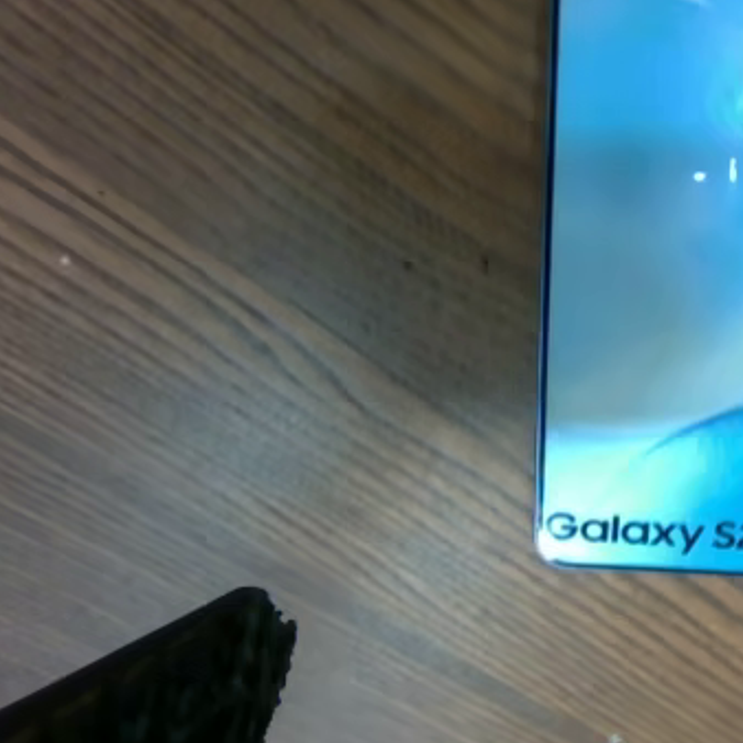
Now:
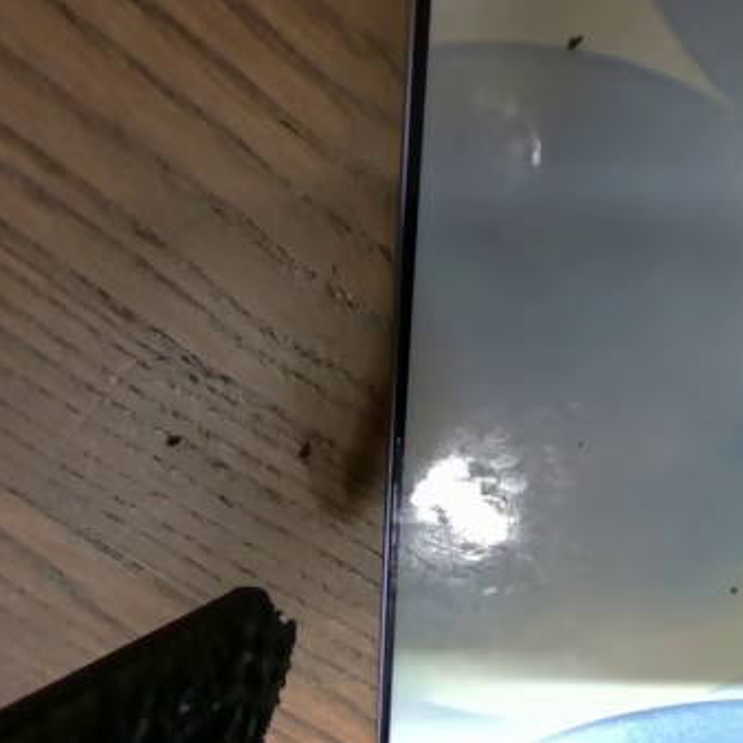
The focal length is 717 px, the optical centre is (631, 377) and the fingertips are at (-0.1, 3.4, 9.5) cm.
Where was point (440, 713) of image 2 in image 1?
[578, 441]
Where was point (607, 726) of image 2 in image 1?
[685, 436]
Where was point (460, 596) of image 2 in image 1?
[584, 345]
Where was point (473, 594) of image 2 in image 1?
[586, 349]
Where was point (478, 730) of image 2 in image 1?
[603, 452]
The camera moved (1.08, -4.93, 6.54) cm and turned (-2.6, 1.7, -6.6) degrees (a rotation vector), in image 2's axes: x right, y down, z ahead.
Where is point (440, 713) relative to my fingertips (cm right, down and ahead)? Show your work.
Same point in image 1: (578, 441)
Lens distortion: small
Without the rotation = (578, 441) rotated by (2.6, -1.7, 6.6) degrees = (552, 401)
Disparity in y = 401 - 713 = -312 px
Pixels from centre = 401 - 377 = 24 px
Depth = (focal length · move down - pixels from centre · move ahead) / disparity = (717 · (-4.93) - 24 · 6.54) / (-312) = (-3534.81 - 156.96) / (-312) = -3691.77 / (-312) = 11.8 cm
Right of the camera = (x - centre x) · depth / focal length = (440 - 631) · 11.8 / 717 = -3.1 cm
Down from the camera = (y - centre y) · depth / focal length = (713 - 377) · 11.8 / 717 = 5.5 cm
From the fingertips = (right, down, depth) - fingertips = (-3.1, 5.5, 11.8) - (-0.1, 3.4, 9.5) = (-3.0, 2.1, 2.3) cm
Between the fingers? no
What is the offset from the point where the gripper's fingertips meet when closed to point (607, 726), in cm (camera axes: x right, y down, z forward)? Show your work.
Same point in image 1: (685, 436)
Lens distortion: small
Without the rotation = (685, 436) rotated by (2.6, -1.7, 6.6) degrees = (658, 408)
Disparity in y = 408 - 726 = -318 px
Pixels from centre = 408 - 377 = 31 px
Depth = (focal length · move down - pixels from centre · move ahead) / disparity = (717 · (-4.93) - 31 · 6.54) / (-318) = (-3534.81 - 202.74) / (-318) = -3737.55 / (-318) = 11.8 cm
Right of the camera = (x - centre x) · depth / focal length = (607 - 631) · 11.8 / 717 = -0.4 cm
Down from the camera = (y - centre y) · depth / focal length = (726 - 377) · 11.8 / 717 = 5.7 cm
From the fingertips = (right, down, depth) - fingertips = (-0.4, 5.7, 11.8) - (-0.1, 3.4, 9.5) = (-0.3, 2.3, 2.3) cm
Between the fingers? no
